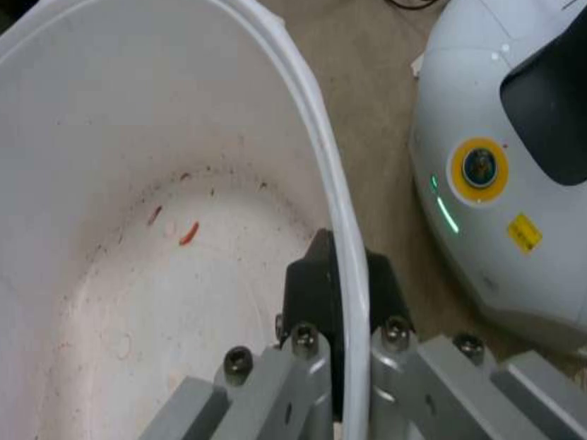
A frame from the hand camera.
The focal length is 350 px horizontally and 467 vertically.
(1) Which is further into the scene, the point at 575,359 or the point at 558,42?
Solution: point at 575,359
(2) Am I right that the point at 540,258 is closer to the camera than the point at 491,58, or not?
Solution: yes
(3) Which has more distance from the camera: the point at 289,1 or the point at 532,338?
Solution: point at 289,1
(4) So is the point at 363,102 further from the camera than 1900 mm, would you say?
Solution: no
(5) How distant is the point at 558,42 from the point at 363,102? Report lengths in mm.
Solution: 429
